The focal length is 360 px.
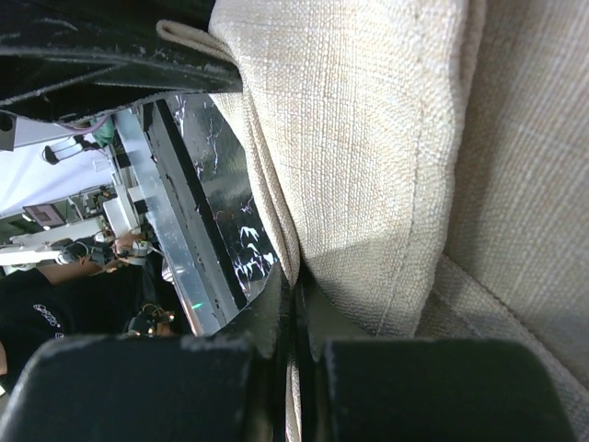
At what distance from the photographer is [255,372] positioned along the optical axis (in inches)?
1.58

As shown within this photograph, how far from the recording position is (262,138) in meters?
0.117

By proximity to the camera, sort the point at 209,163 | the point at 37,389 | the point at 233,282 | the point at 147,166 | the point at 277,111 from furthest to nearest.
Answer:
the point at 147,166, the point at 233,282, the point at 209,163, the point at 277,111, the point at 37,389

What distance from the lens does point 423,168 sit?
73 millimetres

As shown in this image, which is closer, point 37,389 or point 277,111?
point 37,389

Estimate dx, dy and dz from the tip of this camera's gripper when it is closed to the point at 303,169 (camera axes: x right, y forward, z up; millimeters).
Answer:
(3, -43, 35)

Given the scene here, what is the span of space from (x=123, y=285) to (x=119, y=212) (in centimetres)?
23.7

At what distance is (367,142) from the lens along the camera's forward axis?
0.086 m

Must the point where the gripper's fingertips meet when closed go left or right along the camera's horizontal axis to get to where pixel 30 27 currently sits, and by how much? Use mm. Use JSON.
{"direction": "left", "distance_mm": 64}

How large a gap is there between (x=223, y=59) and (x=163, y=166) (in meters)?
0.289

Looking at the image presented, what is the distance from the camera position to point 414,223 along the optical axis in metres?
0.079

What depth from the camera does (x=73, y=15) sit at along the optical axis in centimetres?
9.1

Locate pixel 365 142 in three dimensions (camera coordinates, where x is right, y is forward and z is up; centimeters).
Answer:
(1.6, 8.7, 2.0)

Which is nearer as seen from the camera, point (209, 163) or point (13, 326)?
point (209, 163)

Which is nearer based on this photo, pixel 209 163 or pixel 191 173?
pixel 209 163

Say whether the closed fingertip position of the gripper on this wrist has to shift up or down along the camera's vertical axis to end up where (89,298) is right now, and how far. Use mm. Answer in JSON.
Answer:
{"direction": "down", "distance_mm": 188}

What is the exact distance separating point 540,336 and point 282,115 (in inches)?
3.22

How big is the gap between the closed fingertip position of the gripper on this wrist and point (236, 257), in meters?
0.117

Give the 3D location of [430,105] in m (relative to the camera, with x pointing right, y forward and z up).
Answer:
(0.025, 0.067, 0.022)

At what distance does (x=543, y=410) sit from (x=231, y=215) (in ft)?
0.699

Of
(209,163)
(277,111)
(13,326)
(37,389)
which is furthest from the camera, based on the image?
(13,326)

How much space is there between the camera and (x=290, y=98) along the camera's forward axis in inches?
3.90

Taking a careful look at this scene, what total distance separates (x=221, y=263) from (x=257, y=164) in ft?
0.681

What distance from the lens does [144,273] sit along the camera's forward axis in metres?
1.087

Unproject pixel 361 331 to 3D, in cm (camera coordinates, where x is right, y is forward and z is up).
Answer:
(1.4, 7.9, -2.4)

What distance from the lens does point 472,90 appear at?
0.208 ft

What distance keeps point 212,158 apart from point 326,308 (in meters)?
0.160
